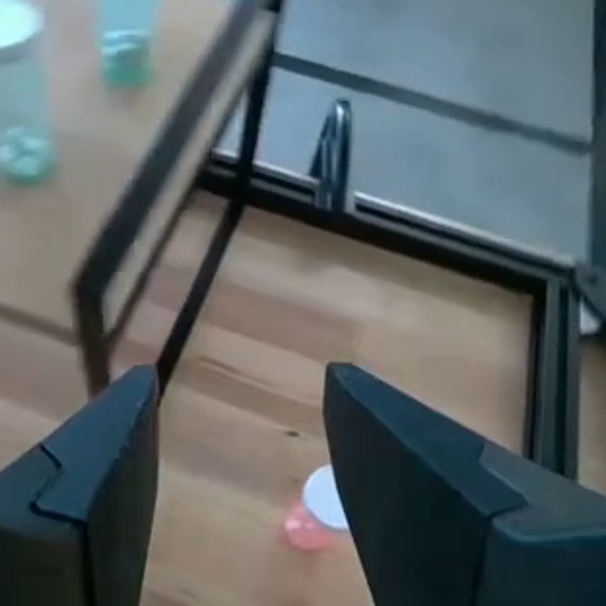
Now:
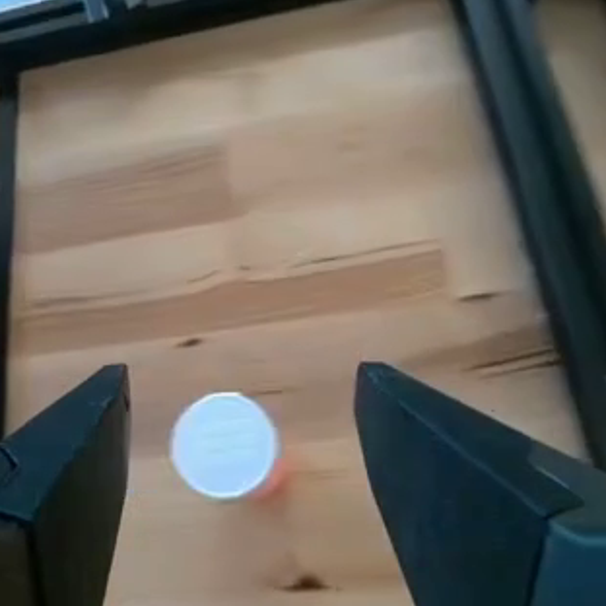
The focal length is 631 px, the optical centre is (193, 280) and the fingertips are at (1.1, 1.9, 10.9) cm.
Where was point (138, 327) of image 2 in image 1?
[262, 406]
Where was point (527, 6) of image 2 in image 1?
[578, 343]
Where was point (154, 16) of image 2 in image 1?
[354, 224]
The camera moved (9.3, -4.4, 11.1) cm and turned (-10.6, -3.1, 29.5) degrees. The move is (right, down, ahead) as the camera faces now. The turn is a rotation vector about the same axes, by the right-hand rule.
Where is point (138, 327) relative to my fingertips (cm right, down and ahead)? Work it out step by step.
Match in image 1: (262, 406)
Lens distortion: small
With the camera's turn undone = (262, 406) rotated by (10.6, 3.1, -29.5) degrees = (318, 235)
Disparity in x = 318 − 138 = 180 px
Pixels from centre = 318 − 193 = 125 px
Depth = (focal length × move right − pixels from centre × move ahead) ÷ disparity = (631 × 9.3 − 125 × 11.1) ÷ 180 = (5868.3 − 1387.5) ÷ 180 = 4480.8 ÷ 180 = 24.9 cm
Right of the camera = (x − centre x) × depth ÷ focal length = (138 − 193) × 24.9 ÷ 631 = -2.2 cm
Down from the camera = (y − centre y) × depth ÷ focal length = (327 − 280) × 24.9 ÷ 631 = 1.9 cm
Offset = (right, down, depth) − fingertips = (-2.2, 1.9, 24.9) − (1.1, 1.9, 10.9) = (-3.3, 0.0, 14.0) cm
If I closed now, would that point be between the fingertips? no
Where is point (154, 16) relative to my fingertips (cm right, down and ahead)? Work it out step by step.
Match in image 1: (354, 224)
Lens distortion: small
With the camera's turn undone = (354, 224) rotated by (10.6, 3.1, -29.5) degrees = (315, 20)
Disparity in x = 315 − 154 = 161 px
Pixels from centre = 315 − 193 = 122 px
Depth = (focal length × move right − pixels from centre × move ahead) ÷ disparity = (631 × 9.3 − 122 × 11.1) ÷ 161 = (5868.3 − 1354.2) ÷ 161 = 4514.1 ÷ 161 = 28.0 cm
Right of the camera = (x − centre x) × depth ÷ focal length = (154 − 193) × 28.0 ÷ 631 = -1.7 cm
Down from the camera = (y − centre y) × depth ÷ focal length = (16 − 280) × 28.0 ÷ 631 = -11.7 cm
Offset = (right, down, depth) − fingertips = (-1.7, -11.7, 28.0) − (1.1, 1.9, 10.9) = (-2.8, -13.6, 17.1) cm
If I closed now, would that point be between the fingertips? no
